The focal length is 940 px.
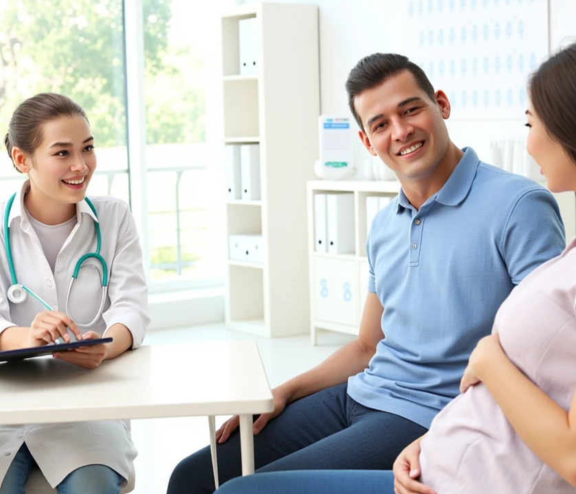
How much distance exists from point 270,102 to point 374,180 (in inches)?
31.8

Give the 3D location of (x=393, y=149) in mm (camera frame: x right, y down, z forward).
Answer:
(207, -193, 1851)

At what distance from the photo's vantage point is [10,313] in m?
1.99

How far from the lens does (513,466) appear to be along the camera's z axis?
123 centimetres

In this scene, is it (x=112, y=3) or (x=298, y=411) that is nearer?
(x=298, y=411)

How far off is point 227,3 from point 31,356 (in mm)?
4524

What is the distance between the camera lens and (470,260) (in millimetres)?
1702

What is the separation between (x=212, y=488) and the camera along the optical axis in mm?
1801

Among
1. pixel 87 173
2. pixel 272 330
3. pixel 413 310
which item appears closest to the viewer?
pixel 413 310

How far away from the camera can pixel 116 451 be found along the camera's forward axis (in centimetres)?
185

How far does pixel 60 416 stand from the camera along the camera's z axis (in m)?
1.42

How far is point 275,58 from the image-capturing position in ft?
16.9

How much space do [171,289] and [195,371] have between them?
420 centimetres

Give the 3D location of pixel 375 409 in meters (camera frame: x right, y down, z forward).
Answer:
(0.17, 0.31, 1.79)

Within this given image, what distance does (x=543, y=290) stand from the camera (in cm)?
122

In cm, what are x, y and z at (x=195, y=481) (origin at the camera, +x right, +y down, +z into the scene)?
(-18, 45, 180)

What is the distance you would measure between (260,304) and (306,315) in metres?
0.41

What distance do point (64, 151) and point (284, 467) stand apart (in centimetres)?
89

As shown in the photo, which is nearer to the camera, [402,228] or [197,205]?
[402,228]

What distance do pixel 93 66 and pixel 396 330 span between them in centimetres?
410

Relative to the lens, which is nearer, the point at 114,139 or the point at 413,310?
the point at 413,310

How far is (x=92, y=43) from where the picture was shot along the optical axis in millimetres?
5480

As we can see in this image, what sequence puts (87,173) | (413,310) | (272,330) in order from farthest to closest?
(272,330) > (87,173) > (413,310)
